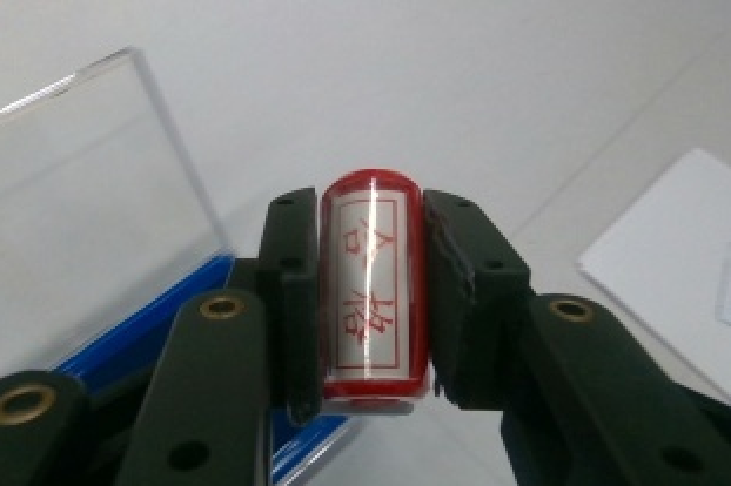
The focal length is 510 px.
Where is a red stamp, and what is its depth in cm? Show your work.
Location: (372, 287)
Edges: (373, 170), (373, 407)
Apparent size = 407 − 170 = 237 px
Physical size ≈ 4.9 cm
Depth = focal length × physical size ÷ apparent size = 510 × 4.9 ÷ 237 = 10.5 cm
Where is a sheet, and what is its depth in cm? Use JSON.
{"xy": [703, 282], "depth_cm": 22.9}
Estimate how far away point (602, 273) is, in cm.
23.0
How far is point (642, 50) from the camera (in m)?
0.297
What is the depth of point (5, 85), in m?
0.261
